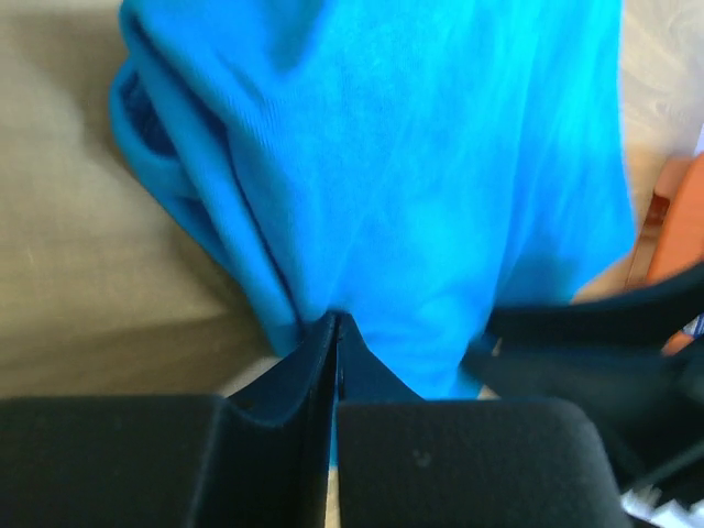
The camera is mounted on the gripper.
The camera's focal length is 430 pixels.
(1) How far must you still advance to be level with the blue cloth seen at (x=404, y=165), in millimetres? Answer in a sentence.
Solution: It's 37 mm.
(2) Is the tool tip left of the blue cloth? True or false?
Solution: True.
